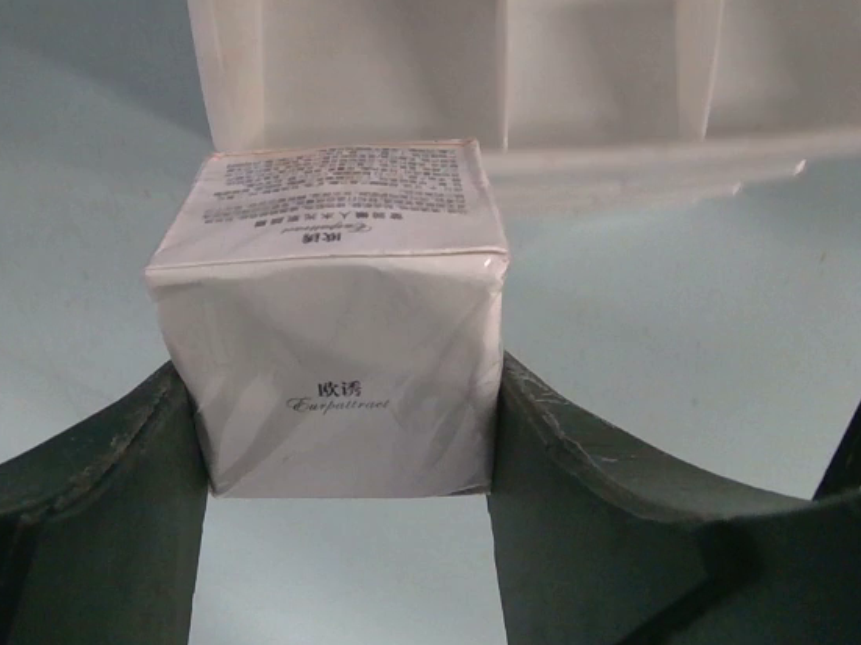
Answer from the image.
The small white box at 325,272 stays where it is. Does the white drawer organizer at 666,46 need to move up or down in the image to get there? down
Which is it in the photo: is the small white box at 325,272 to the left or to the right of the white drawer organizer at 666,46? left
The small white box at 325,272 stays put; to reach it, must the white drawer organizer at 666,46 move farther from the camera or closer to it? closer
With the gripper camera view in mind, would the small white box at 325,272 be narrower than 4 centimeters? True or false? false
